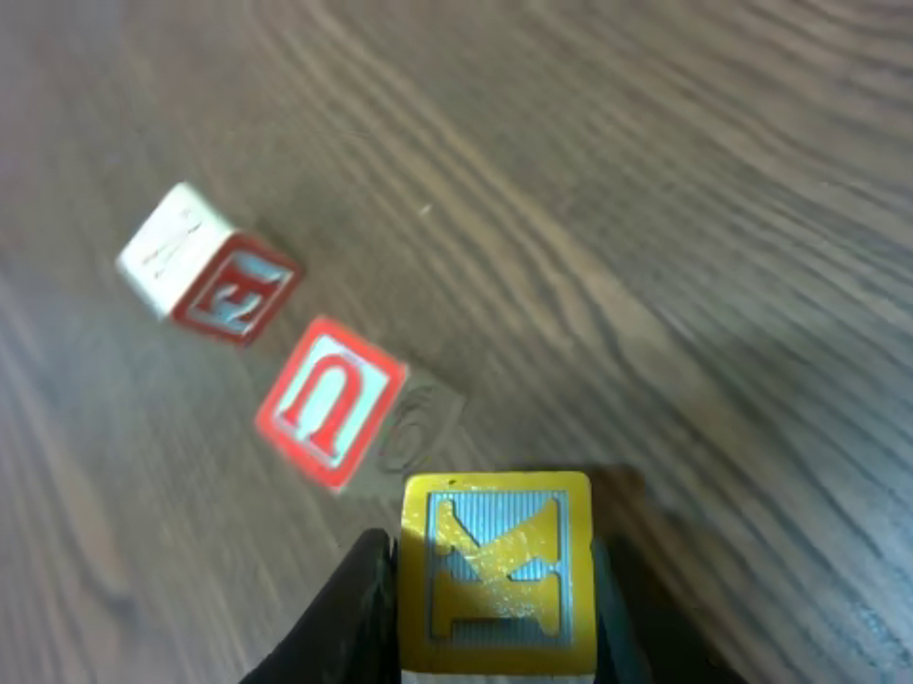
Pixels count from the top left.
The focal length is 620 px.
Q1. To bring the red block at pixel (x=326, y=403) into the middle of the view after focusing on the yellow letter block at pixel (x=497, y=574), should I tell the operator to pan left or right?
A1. Left

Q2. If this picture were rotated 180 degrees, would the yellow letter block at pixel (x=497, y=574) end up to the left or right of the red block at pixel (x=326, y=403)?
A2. Left

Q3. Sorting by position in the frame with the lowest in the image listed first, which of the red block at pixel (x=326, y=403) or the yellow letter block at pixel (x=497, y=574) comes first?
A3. The yellow letter block

